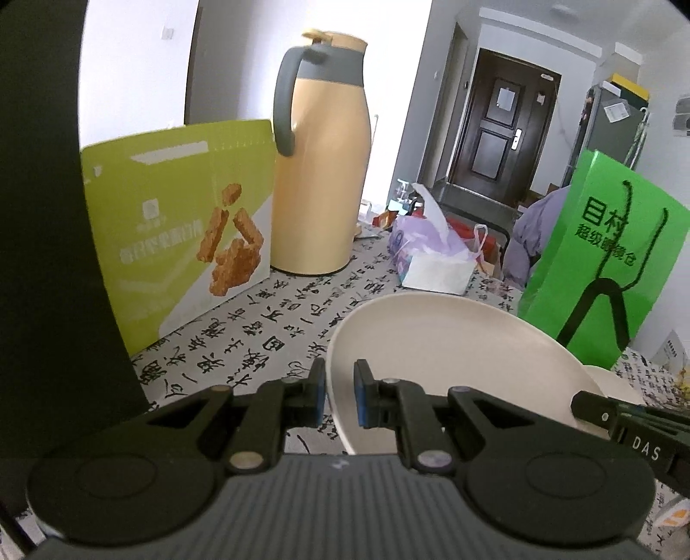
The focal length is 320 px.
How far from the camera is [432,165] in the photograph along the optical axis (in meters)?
3.867

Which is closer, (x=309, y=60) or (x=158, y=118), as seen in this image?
(x=309, y=60)

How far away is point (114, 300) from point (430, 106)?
3358 mm

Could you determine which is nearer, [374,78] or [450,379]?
[450,379]

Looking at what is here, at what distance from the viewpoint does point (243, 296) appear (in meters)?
0.396

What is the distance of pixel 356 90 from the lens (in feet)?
1.158

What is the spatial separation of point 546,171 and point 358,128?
477.3 centimetres

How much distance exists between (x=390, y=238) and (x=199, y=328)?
1.196 ft

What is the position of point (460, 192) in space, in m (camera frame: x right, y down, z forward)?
(1.705, -1.362, 4.286)

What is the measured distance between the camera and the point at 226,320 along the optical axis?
0.355 meters

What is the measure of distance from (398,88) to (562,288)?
2.596 meters

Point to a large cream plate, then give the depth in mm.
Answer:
(449,358), 223 mm

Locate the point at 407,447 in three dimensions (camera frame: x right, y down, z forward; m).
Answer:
(0.015, 0.037, 0.066)

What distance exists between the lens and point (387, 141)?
262.4 centimetres

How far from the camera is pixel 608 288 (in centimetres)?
32.8

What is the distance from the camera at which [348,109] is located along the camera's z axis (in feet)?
1.157

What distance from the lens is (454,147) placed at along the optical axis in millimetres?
4323

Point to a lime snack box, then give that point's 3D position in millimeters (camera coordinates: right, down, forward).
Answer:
[181,224], at (-152, -59, 276)

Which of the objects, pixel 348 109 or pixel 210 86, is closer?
pixel 348 109
